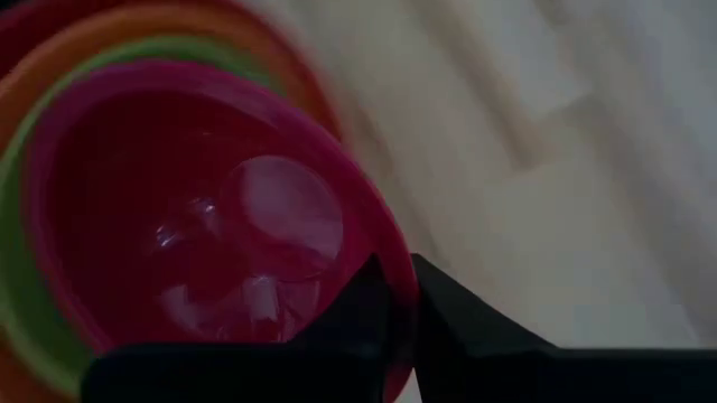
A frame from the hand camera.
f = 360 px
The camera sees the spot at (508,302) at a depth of 0.23 m.
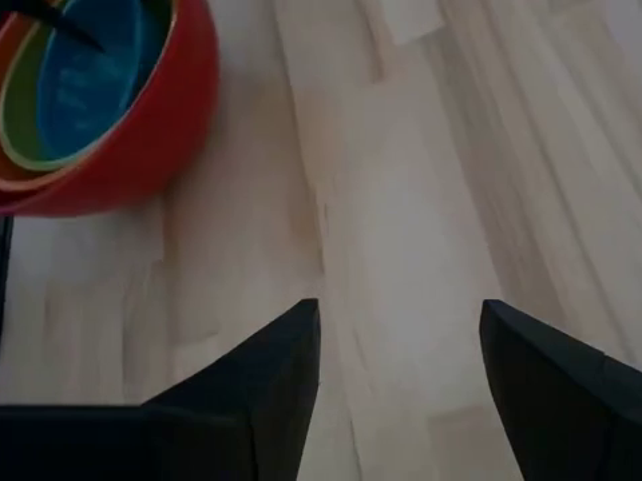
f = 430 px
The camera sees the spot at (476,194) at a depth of 0.28 m.
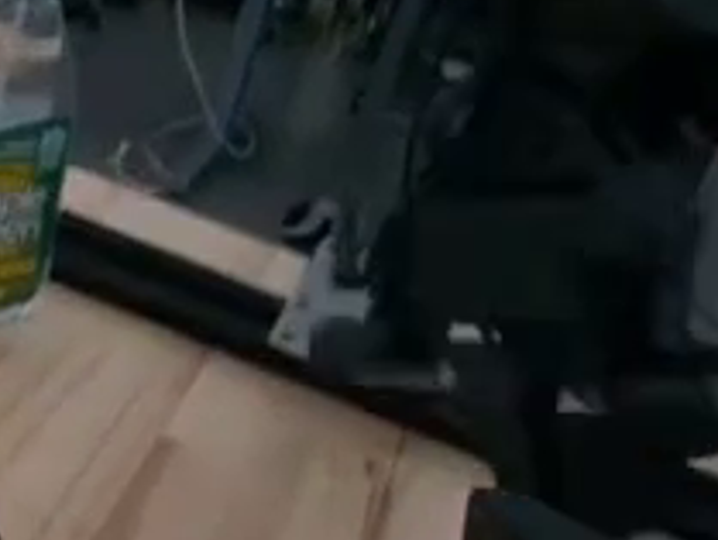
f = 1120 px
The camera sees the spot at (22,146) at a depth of 0.66 m.
